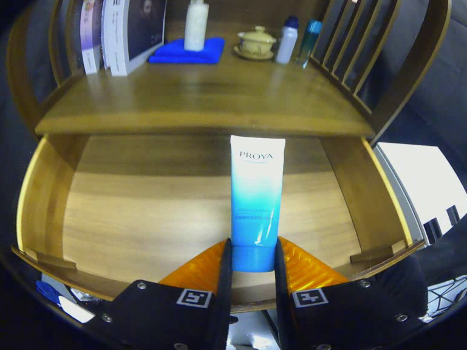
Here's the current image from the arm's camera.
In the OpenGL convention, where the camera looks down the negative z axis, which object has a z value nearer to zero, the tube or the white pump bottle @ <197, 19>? the tube
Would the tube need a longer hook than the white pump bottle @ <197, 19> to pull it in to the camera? no
